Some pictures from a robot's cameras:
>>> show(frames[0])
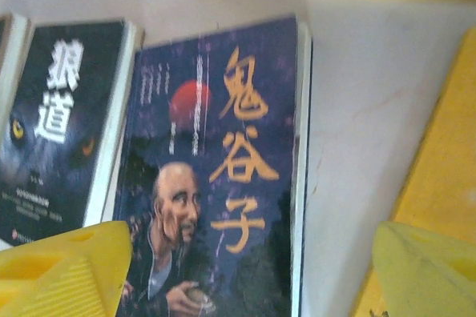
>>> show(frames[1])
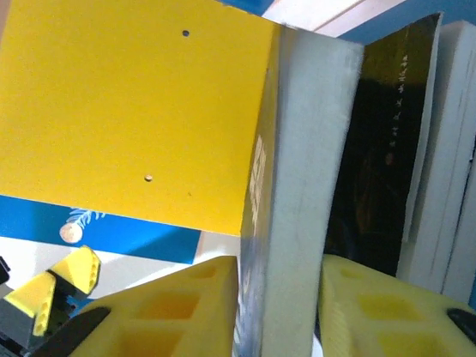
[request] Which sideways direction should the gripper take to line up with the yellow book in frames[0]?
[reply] right
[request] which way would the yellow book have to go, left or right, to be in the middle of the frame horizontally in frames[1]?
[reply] right
